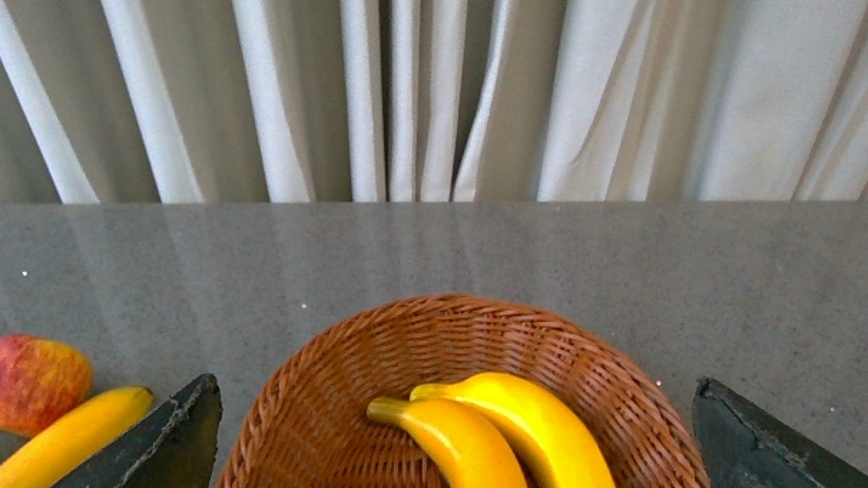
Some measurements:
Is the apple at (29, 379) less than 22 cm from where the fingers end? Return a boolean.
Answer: false
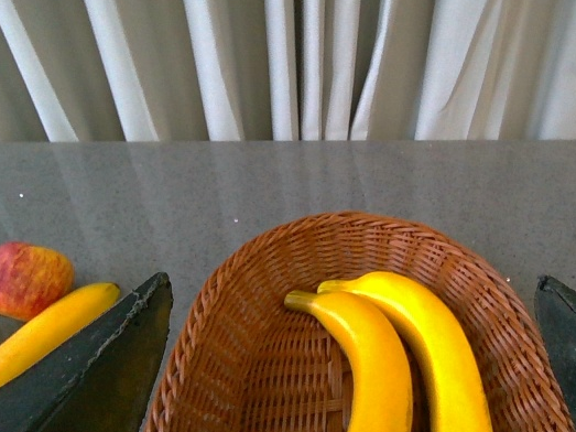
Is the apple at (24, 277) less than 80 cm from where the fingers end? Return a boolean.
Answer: true
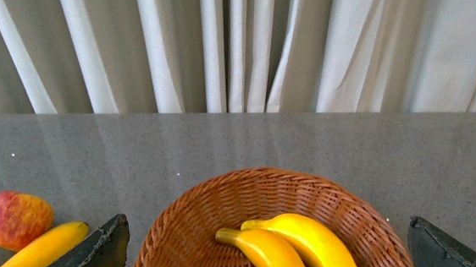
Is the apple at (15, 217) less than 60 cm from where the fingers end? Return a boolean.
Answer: true
